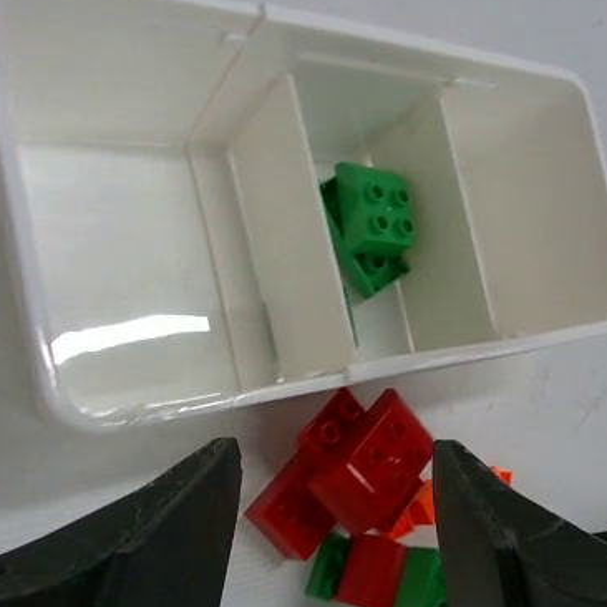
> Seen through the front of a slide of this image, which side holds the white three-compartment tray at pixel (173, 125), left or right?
left
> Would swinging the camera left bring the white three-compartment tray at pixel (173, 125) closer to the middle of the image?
yes
